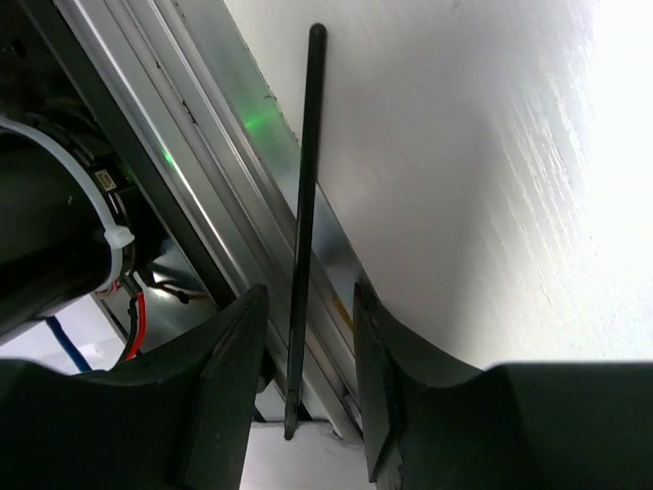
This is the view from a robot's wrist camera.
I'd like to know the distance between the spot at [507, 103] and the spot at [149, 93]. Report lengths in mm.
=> 109 millimeters.
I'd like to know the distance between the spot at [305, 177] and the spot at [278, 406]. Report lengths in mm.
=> 113 millimeters.
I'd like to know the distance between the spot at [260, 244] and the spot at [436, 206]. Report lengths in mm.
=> 67 millimeters.
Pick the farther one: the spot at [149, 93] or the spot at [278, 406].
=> The spot at [278, 406].
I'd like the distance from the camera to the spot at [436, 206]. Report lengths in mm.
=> 104 millimeters.
